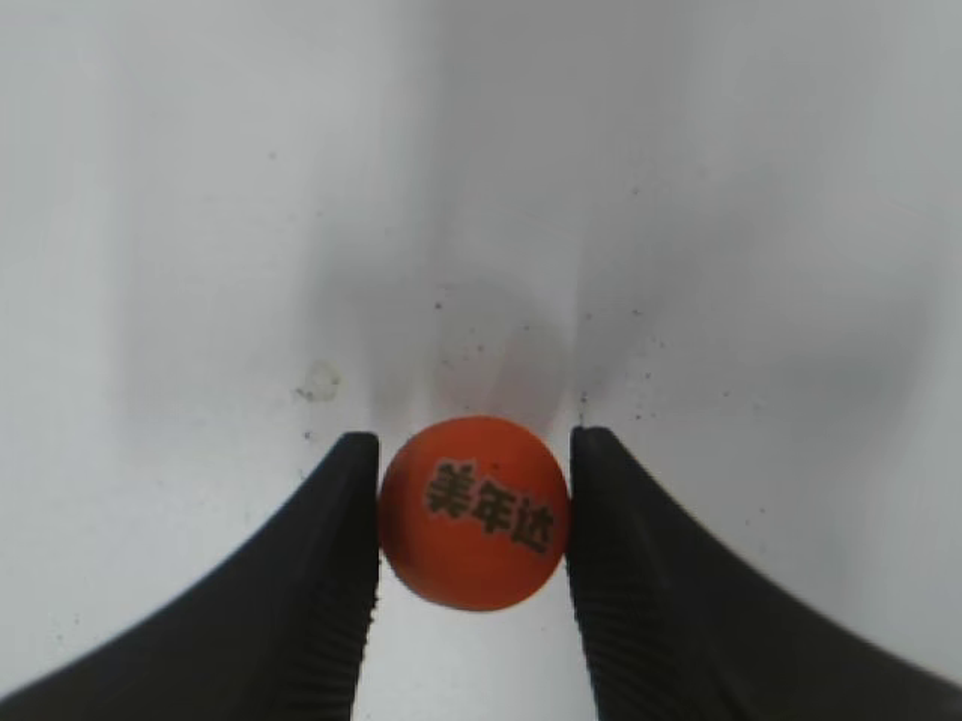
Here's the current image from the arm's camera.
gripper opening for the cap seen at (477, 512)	3 cm
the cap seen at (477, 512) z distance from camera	10 cm
